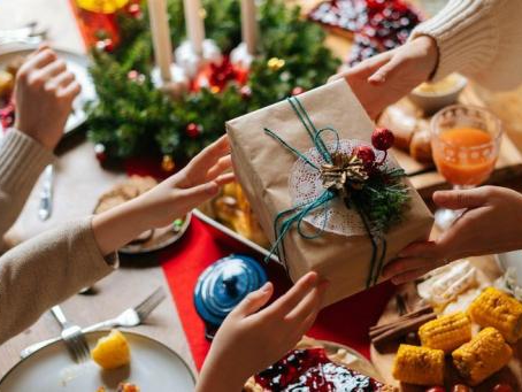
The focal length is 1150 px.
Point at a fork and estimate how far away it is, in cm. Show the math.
Location: (114, 322)
Edges: (21, 355), (166, 297)
Apparent span = √((166 − 21)² + (355 − 297)²) = 156 px
True span ≈ 18.6 cm
Distance from the camera = focal length × true span / apparent span = 1150 × 18.6 / 156 = 137.1 cm
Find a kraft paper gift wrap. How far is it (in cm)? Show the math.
Location: (275, 187)
Edges: (268, 107), (367, 282)
Apparent span = √((367 − 268)² + (282 − 107)²) = 201 px
True span ≈ 20.5 cm
Distance from the camera = focal length × true span / apparent span = 1150 × 20.5 / 201 = 117.3 cm
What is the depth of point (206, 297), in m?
1.36
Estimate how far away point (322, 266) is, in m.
1.13
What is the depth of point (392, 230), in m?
1.15
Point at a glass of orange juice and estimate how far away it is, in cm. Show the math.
Location: (463, 150)
Edges: (446, 228), (473, 106)
Apparent span = √((473 − 446)² + (228 − 106)²) = 125 px
True span ≈ 16.0 cm
Distance from the camera = focal length × true span / apparent span = 1150 × 16.0 / 125 = 147.2 cm
